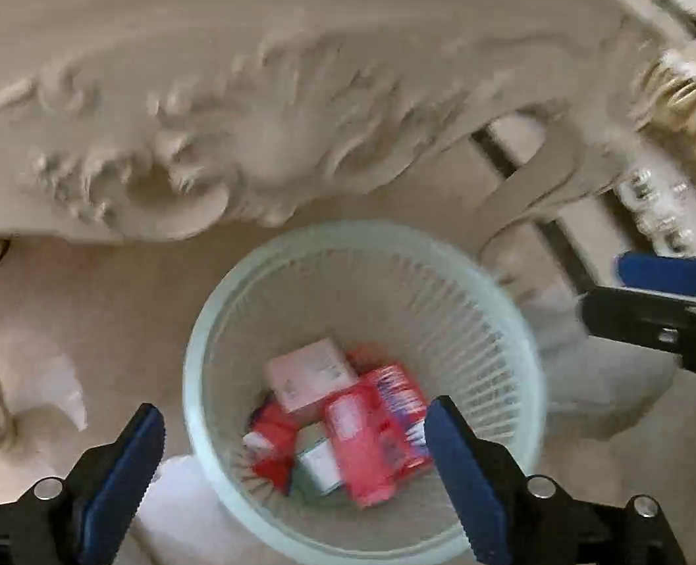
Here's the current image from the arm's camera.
What's the z-distance of point column 252, row 404 from the camera? Roughly is fine.

35 cm

What's the z-distance of point column 251, row 458 from the camera? Roughly is fine.

31 cm

What's the z-distance of point column 267, row 525 from the camera? Roughly is fine.

19 cm

What's the z-distance of point column 61, row 217 from the camera? Roughly is fine.

17 cm

